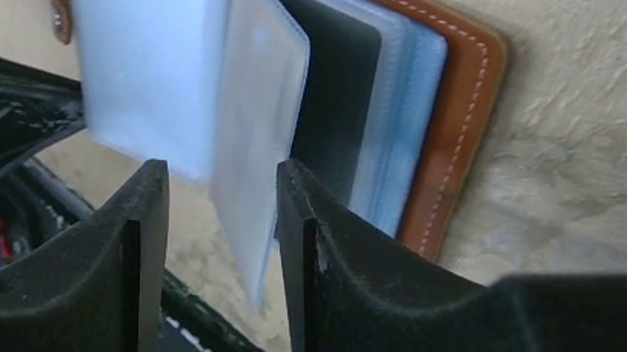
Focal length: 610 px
[request] Where is the leather cover at (478, 51) left-right relative to the gripper fingers, and how far in cm?
[reply] Best guess: 5.6 cm to the right.
